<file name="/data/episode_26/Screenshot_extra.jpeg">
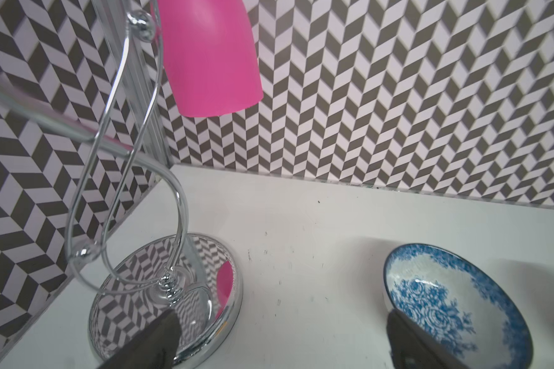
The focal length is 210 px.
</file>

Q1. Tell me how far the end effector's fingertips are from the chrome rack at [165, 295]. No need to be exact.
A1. Measured at the fingertips, my distance to the chrome rack at [165, 295] is 181 millimetres.

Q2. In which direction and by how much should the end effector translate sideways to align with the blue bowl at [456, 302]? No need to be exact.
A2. The side-to-side move that centers the gripper on the blue bowl at [456, 302] is 197 millimetres right.

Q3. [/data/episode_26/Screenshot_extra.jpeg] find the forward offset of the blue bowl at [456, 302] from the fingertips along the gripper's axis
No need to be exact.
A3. The fingertips would draw level with the blue bowl at [456, 302] after a forward move of 87 millimetres.

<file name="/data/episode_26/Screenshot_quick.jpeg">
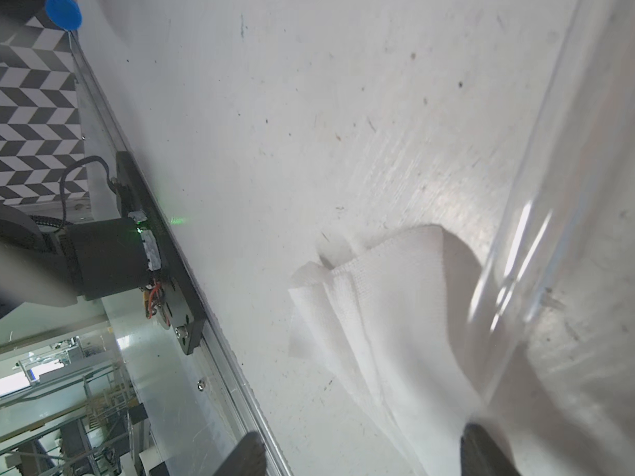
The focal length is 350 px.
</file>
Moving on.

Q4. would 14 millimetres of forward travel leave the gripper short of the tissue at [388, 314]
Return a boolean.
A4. true

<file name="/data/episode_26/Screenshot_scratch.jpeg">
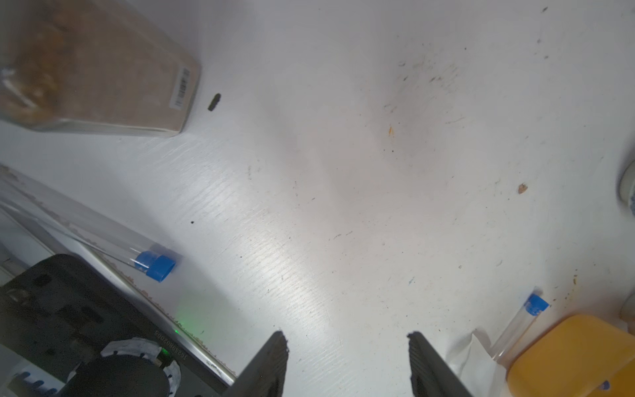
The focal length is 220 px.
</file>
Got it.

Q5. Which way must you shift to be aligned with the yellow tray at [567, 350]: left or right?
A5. The yellow tray at [567, 350] lies to the gripper's right.

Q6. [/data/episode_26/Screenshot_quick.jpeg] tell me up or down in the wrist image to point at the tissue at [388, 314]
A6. Aiming the end effector at the tissue at [388, 314] requires, in the camera image, a move up.

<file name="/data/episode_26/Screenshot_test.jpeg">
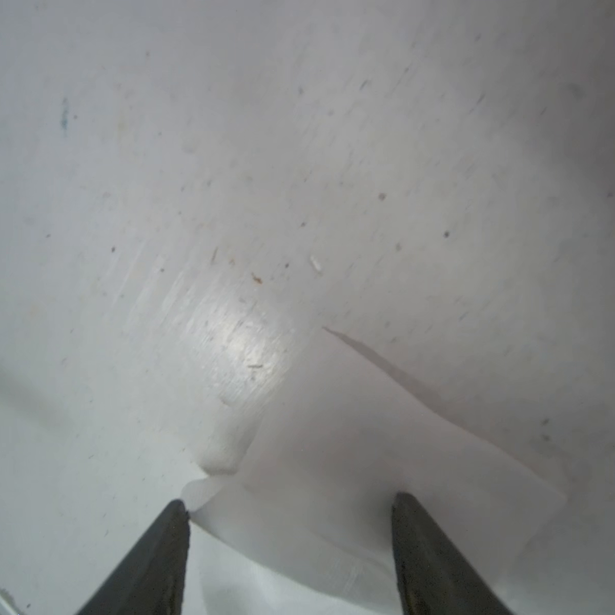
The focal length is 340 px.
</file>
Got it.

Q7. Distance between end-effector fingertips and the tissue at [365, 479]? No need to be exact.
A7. Straight-line range from the fingertips to the tissue at [365, 479]: 28 millimetres.

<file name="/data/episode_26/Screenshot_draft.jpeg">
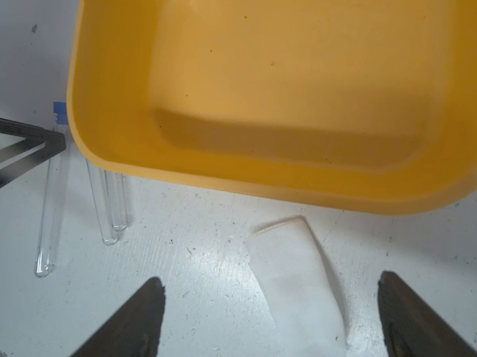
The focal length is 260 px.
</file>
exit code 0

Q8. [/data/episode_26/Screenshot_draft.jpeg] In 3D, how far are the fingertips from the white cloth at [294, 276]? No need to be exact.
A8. The white cloth at [294, 276] lies roughly 89 millimetres from the fingertips.

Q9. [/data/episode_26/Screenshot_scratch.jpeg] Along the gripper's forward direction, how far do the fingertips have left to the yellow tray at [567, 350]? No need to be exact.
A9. Projected onto the approach axis, the distance from the fingertips to the yellow tray at [567, 350] comes to 102 millimetres.

